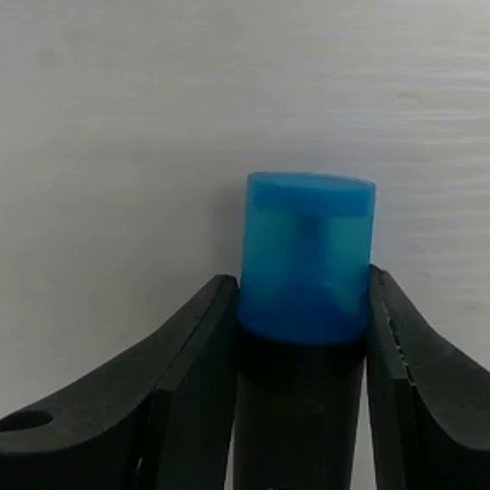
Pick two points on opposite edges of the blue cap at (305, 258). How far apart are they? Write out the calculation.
True size ≈ 2.5 cm
Edges: (243, 255), (368, 262)
Size in the image = √((368 - 243)² + (262 - 255)²) = 125 px
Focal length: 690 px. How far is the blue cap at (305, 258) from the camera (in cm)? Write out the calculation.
Depth = focal length · true size / size in the image = 690 · 2.5 / 125 = 13.8 cm
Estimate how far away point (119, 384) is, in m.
0.086
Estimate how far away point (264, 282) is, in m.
0.132
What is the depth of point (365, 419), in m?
0.172
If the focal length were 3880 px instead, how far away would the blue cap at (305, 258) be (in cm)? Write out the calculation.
Depth = focal length · true size / size in the image = 3880 · 2.5 / 125 = 77.6 cm
